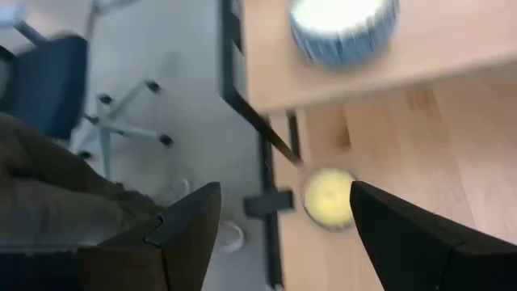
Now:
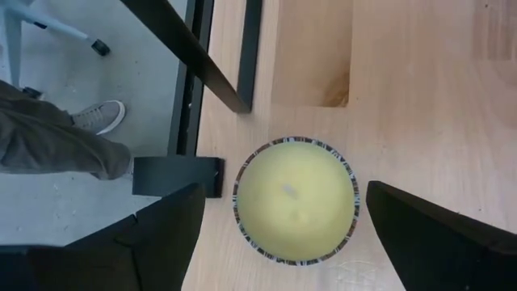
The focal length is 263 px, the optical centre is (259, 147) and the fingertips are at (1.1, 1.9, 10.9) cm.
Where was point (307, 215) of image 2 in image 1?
[339, 204]
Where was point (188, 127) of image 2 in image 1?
[269, 178]
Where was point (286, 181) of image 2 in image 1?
[327, 190]
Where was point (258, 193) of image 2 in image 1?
[314, 199]
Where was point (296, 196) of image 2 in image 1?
[333, 195]
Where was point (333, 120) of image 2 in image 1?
[345, 158]
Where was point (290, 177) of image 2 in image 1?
[327, 188]
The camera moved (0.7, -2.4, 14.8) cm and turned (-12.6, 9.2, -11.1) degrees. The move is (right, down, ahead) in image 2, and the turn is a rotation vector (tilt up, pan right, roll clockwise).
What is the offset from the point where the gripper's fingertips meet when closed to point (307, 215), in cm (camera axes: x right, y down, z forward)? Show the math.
Match in image 1: (339, 204)
Lens distortion: small
Corrected for the turn = (339, 204) rotated by (12.6, -9.2, 11.1) degrees = (287, 154)
Shift in y = 154 - 215 = -61 px
Pixels from centre = 154 - 147 = 7 px
Depth = (focal length × move down - pixels from centre × move ahead) / shift = (263 × (-2.4) - 7 × 14.8) / (-61) = (-631.2 - 103.6) / (-61) = -734.8 / (-61) = 12.0 cm
Right of the camera = (x - centre x) × depth / focal length = (307 - 259) × 12.0 / 263 = 2.2 cm
Down from the camera = (y - centre y) × depth / focal length = (215 - 147) × 12.0 / 263 = 3.1 cm
Offset = (right, down, depth) - fingertips = (2.2, 3.1, 12.0) - (1.1, 1.9, 10.9) = (1.1, 1.2, 1.1) cm
Between the fingers? maybe
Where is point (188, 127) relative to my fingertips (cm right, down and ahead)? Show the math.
Match in image 1: (269, 178)
Lens distortion: small
Corrected for the turn = (269, 178) rotated by (12.6, -9.2, 11.1) degrees = (226, 117)
Shift in x = 226 - 188 = 38 px
Pixels from centre = 226 - 259 = -33 px
Depth = (focal length × move right - pixels from centre × move ahead) / shift = (263 × 0.7 - (-33) × 14.8) / 38 = (184.1 - (-488.4)) / 38 = 672.5 / 38 = 17.7 cm
Right of the camera = (x - centre x) × depth / focal length = (188 - 259) × 17.7 / 263 = -4.8 cm
Down from the camera = (y - centre y) × depth / focal length = (127 - 147) × 17.7 / 263 = -1.3 cm
Offset = (right, down, depth) - fingertips = (-4.8, -1.3, 17.7) - (1.1, 1.9, 10.9) = (-5.9, -3.2, 6.8) cm
Between the fingers? no
